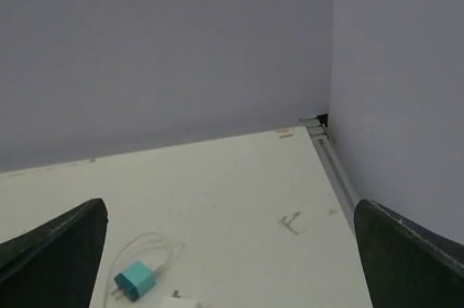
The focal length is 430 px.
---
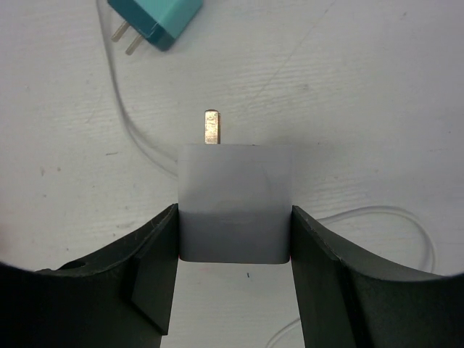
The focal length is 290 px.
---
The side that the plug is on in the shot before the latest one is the left.
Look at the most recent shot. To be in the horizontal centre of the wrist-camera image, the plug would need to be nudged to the right.
